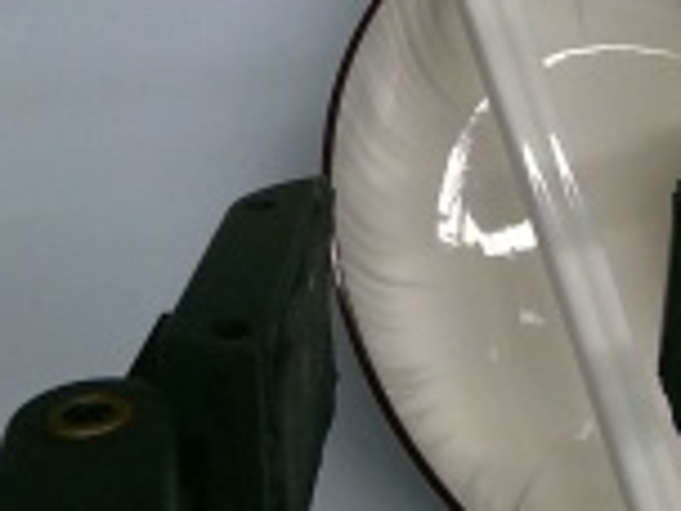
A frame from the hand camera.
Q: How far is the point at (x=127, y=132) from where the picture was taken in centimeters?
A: 21.2
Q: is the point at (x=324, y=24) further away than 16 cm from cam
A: Yep.
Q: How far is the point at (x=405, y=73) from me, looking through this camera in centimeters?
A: 21.1
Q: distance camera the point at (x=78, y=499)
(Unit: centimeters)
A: 6.7
